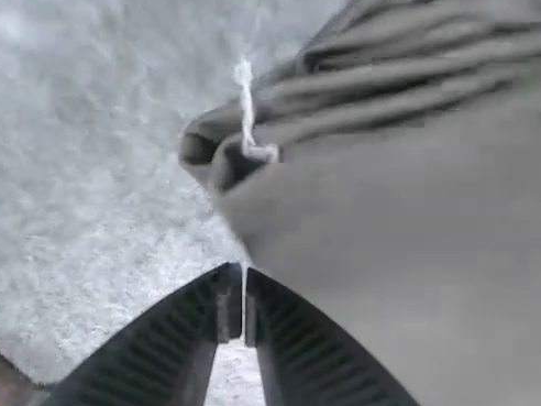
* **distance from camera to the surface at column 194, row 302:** 0.116 m.
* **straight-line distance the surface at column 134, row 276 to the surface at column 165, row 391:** 0.110 m.
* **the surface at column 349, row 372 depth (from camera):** 0.094 m.
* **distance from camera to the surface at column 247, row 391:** 0.238 m.
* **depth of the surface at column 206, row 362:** 0.110 m.
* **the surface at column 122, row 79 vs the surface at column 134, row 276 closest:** The surface at column 122, row 79.
